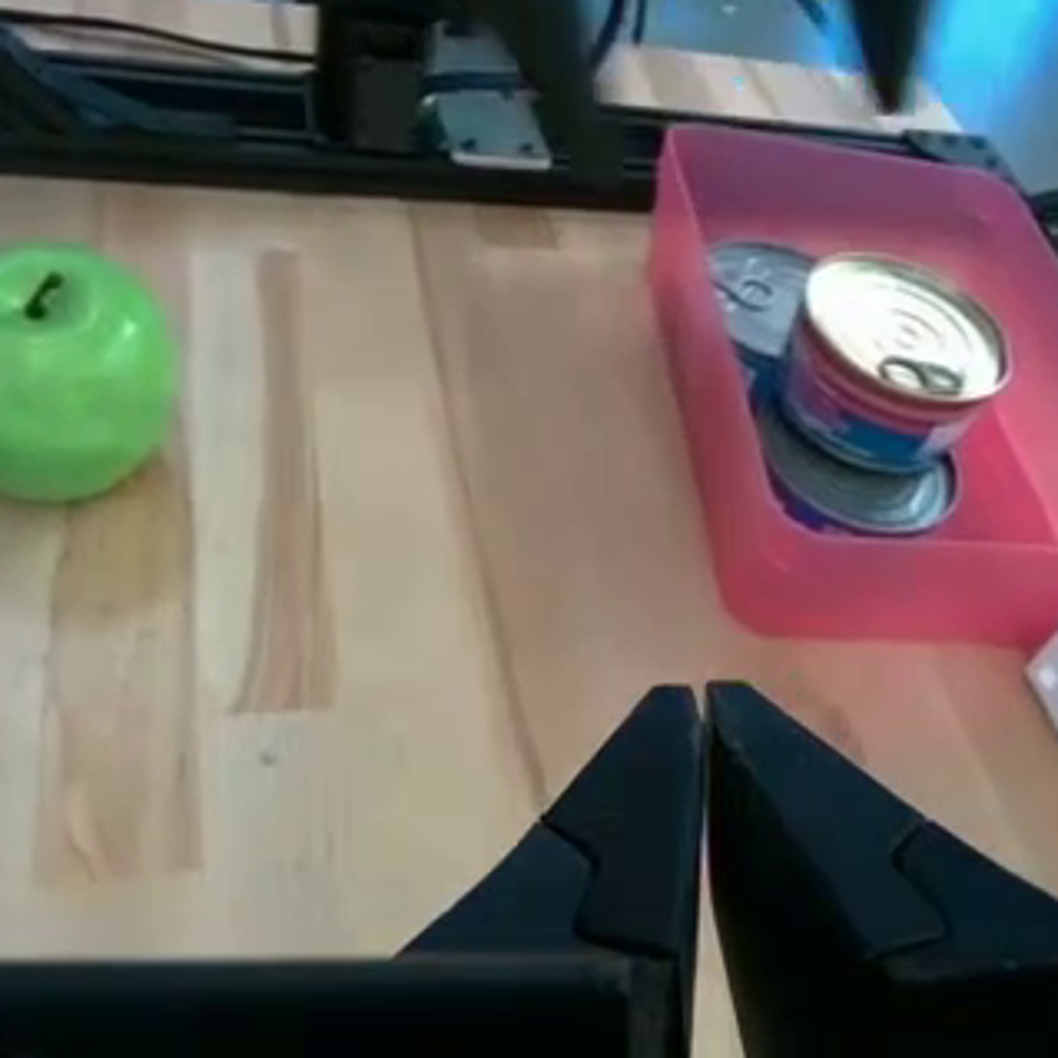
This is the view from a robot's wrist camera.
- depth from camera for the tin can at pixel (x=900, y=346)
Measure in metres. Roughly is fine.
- 0.41m.
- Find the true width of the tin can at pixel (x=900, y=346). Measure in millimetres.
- 79mm.
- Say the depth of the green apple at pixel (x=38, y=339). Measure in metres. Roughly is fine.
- 0.32m.
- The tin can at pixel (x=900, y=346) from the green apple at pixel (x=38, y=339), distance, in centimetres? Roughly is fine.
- 29cm.
